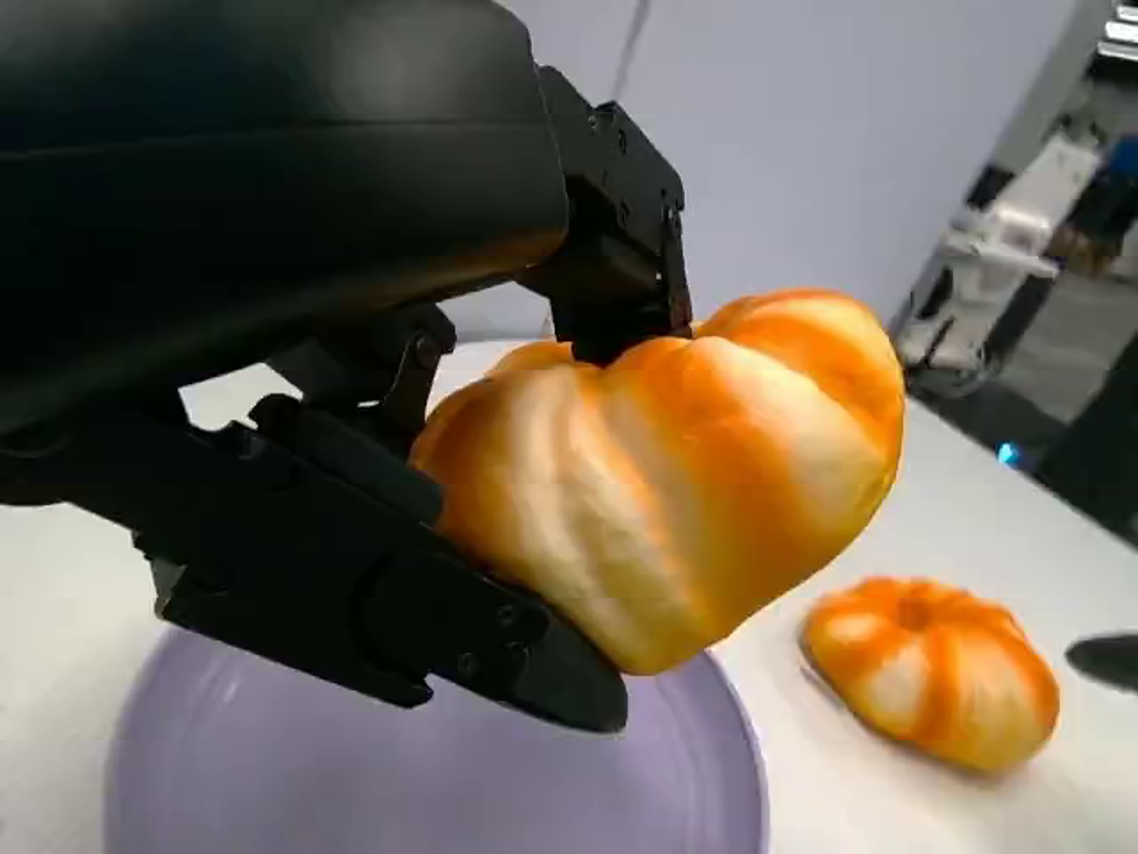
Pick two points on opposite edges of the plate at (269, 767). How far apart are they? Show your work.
Physical span ≈ 19.0 cm
Edge pixels: (114, 741), (756, 741)
Span in pixels = 756 - 114 = 642 px
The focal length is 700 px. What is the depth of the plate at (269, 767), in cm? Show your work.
Distance from the camera = focal length * physical span / span in pixels = 700 * 19.0 / 642 = 20.7 cm
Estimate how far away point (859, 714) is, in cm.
29.0
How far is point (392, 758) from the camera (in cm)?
22.1
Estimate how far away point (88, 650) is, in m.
0.231
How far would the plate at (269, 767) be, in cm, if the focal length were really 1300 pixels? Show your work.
Distance from the camera = focal length * physical span / span in pixels = 1300 * 19.0 / 642 = 38.5 cm
